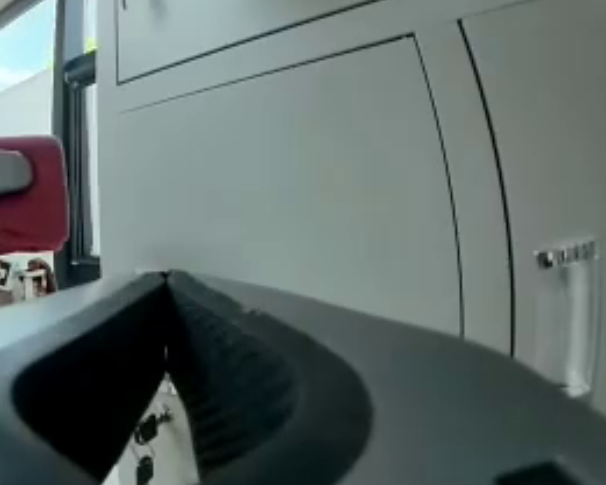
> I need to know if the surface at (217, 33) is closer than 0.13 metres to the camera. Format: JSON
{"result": false}
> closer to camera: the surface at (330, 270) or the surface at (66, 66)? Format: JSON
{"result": "surface at (330, 270)"}
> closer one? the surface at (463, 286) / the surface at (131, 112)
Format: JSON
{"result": "surface at (463, 286)"}
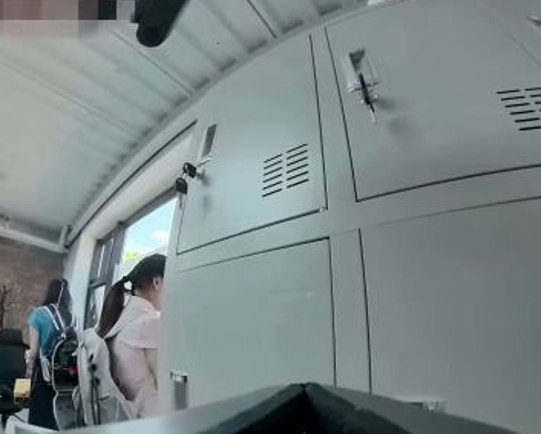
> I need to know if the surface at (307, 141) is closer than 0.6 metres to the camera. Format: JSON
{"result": true}
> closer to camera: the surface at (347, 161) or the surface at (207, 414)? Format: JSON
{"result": "surface at (207, 414)"}
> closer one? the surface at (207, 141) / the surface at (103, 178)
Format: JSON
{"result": "surface at (207, 141)"}
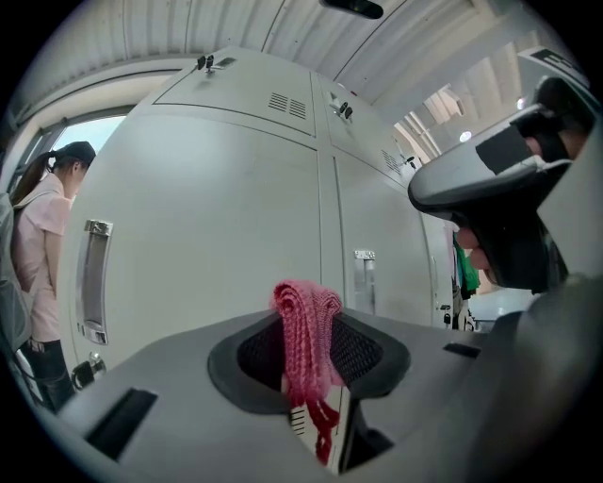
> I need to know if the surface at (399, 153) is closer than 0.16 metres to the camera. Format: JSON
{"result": false}
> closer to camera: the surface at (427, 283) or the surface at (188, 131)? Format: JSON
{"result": "surface at (188, 131)"}
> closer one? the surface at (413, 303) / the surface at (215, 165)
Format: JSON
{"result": "surface at (215, 165)"}
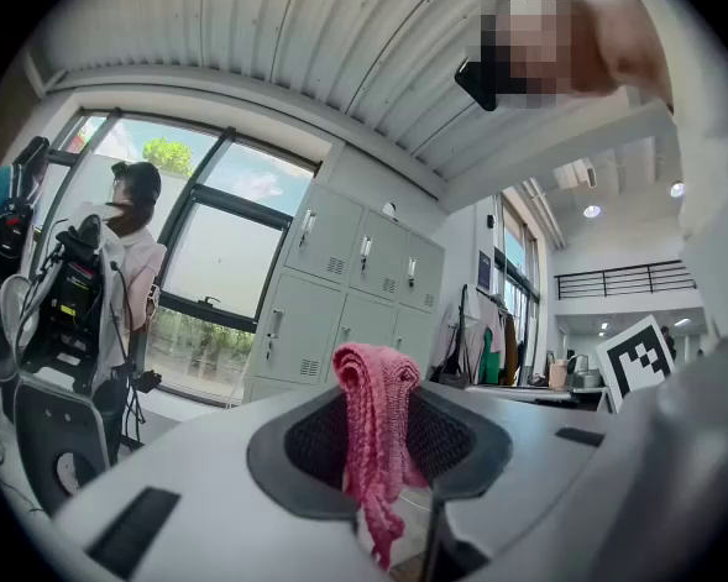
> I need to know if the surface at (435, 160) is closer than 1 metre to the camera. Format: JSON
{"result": false}
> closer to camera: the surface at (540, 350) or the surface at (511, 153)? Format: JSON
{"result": "surface at (511, 153)"}
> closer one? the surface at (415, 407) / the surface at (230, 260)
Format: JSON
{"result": "surface at (415, 407)"}
